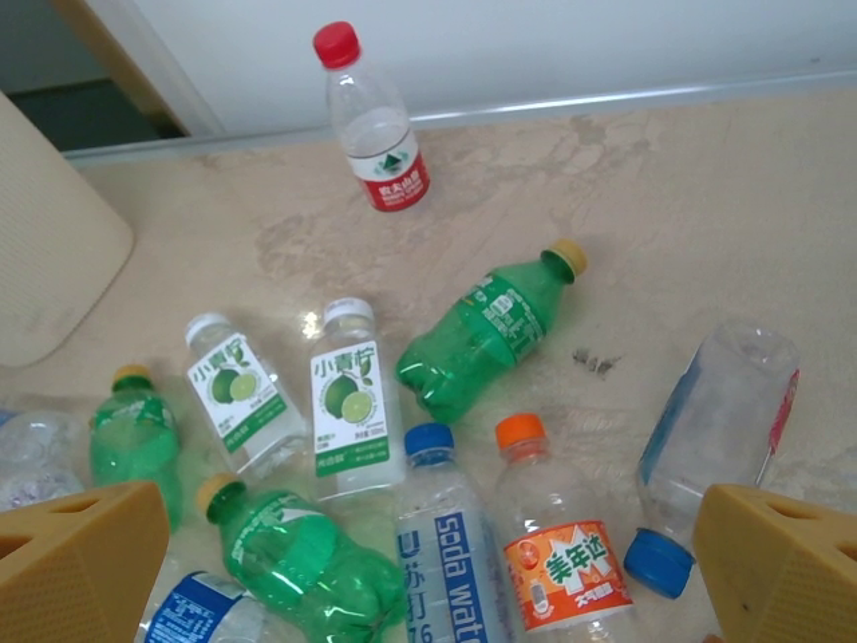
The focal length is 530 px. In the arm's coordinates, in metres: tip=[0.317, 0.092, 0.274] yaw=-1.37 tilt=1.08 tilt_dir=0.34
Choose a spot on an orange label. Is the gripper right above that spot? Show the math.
Orange label: at (563, 569)
Where the gripper would land: (540, 615)
Error right in the picture ~ 0.013 m
Error up in the picture ~ 0.020 m
Picture right, in the arm's axes = (cos(yaw), sin(yaw)) = (cos(-1.37), sin(-1.37)) = (0.199, -0.980)
Picture up, in the arm's axes = (-sin(yaw), cos(yaw)) = (0.980, 0.199)
Move = error right * picture right + error up * picture up = 0.013 * (0.199, -0.980) + 0.020 * (0.980, 0.199) = (0.022, -0.009) m
Goal = tip + move = (0.317, 0.092) + (0.022, -0.009) = (0.339, 0.083) m
Length of the move = sqrt(0.022**2 + (-0.009)**2) = 0.024 m
Lined up (within 0.02 m)? 0.024 >= 0.02, so no
